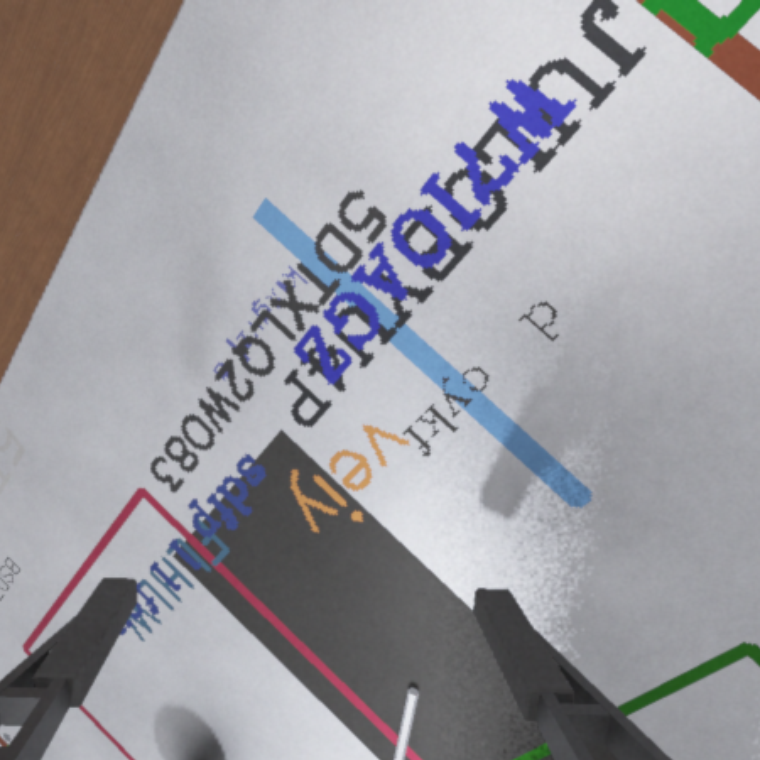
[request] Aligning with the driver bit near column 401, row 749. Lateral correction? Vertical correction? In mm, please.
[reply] 30 millimeters to the right, 72 millimeters down.
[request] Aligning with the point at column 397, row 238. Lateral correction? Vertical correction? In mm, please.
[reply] 22 millimeters to the right, 83 millimeters up.
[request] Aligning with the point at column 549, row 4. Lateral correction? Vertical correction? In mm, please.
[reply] 49 millimeters to the right, 128 millimeters up.
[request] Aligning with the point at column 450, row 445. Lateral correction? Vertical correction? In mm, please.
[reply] 38 millimeters to the right, 32 millimeters up.
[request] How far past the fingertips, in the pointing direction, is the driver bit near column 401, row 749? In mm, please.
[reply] 29 millimeters.
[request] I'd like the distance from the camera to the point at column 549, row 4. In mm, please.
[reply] 111 millimeters.
